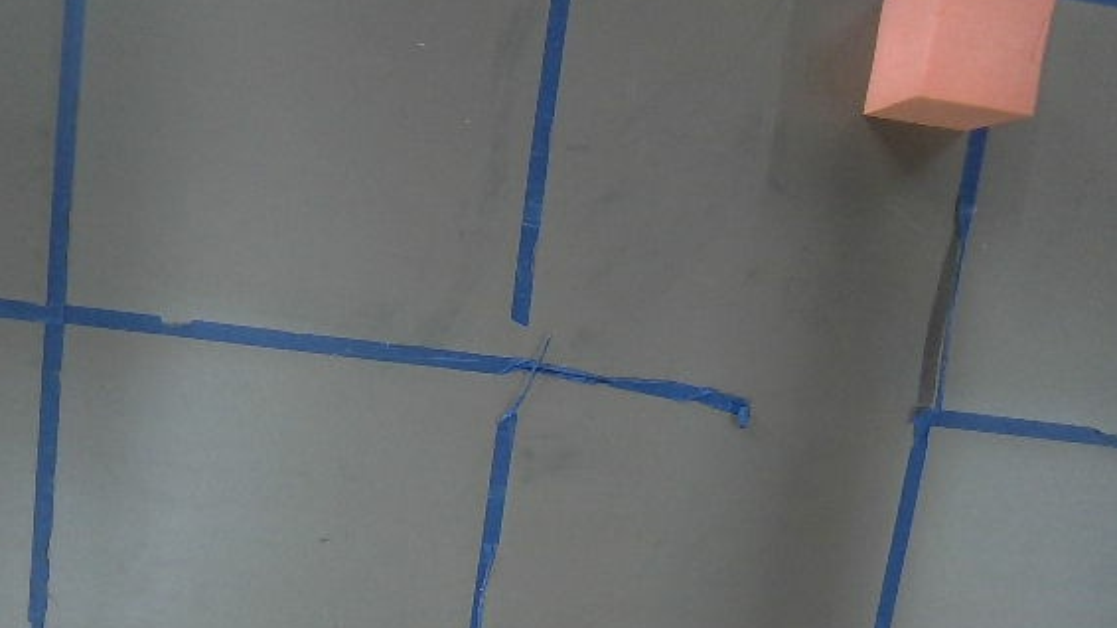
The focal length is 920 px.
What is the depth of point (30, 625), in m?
0.509
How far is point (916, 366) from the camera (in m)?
0.515
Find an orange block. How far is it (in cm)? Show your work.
Location: (962, 40)
Endpoints: (879, 34), (1041, 62)
Span in the image = √((1041 − 879)² + (62 − 34)²) = 164 px
Actual span ≈ 7.8 cm
Distance from the camera = focal length × actual span / span in the image = 920 × 7.8 / 164 = 43.8 cm
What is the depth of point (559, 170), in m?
0.485
